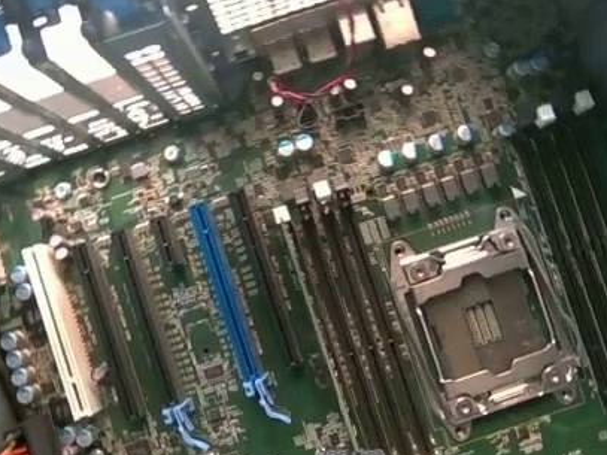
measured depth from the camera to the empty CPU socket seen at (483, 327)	28.8 cm.
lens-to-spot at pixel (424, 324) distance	28.3 cm.
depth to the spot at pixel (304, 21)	27.6 cm.
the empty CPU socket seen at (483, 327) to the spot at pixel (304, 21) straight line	17.1 cm.
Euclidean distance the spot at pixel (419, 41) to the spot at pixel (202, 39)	10.0 cm.
